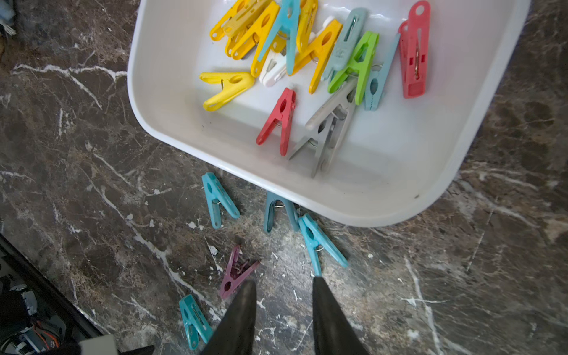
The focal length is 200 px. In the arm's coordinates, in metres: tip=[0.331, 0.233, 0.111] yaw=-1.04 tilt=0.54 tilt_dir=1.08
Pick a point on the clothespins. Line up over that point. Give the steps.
Clothespins: at (319, 61)
Spot straight below the gripper: (313, 236)
Offset right in the picture ~ 0.005 m
Offset up in the picture ~ 0.142 m
Picture right, in the arm's axes = (cos(yaw), sin(yaw)) = (cos(-1.04), sin(-1.04)) = (0.506, -0.862)
Picture up, in the arm's axes = (-sin(yaw), cos(yaw)) = (0.862, 0.506)
Move = offset right * picture right + offset up * picture up = 0.005 * (0.506, -0.862) + 0.142 * (0.862, 0.506) = (0.125, 0.068) m
New position = tip + move = (0.331, 0.233) + (0.125, 0.068) = (0.456, 0.301) m
Length of the move = sqrt(0.125**2 + 0.068**2) = 0.142 m
Already lined up (within 0.02 m)? 0.142 >= 0.02, so no
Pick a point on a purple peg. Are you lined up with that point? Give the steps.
Purple peg: at (237, 273)
Spot straight below the gripper: (313, 236)
Offset right in the picture ~ -0.082 m
Offset up in the picture ~ -0.046 m
Picture right, in the arm's axes = (cos(yaw), sin(yaw)) = (cos(-1.04), sin(-1.04)) = (0.506, -0.862)
Picture up, in the arm's axes = (-sin(yaw), cos(yaw)) = (0.862, 0.506)
Move = offset right * picture right + offset up * picture up = -0.082 * (0.506, -0.862) + (-0.046) * (0.862, 0.506) = (-0.081, 0.047) m
New position = tip + move = (0.331, 0.233) + (-0.081, 0.047) = (0.250, 0.280) m
Length of the move = sqrt((-0.081)**2 + 0.047**2) = 0.094 m
Lined up (within 0.02 m)? 0.094 >= 0.02, so no
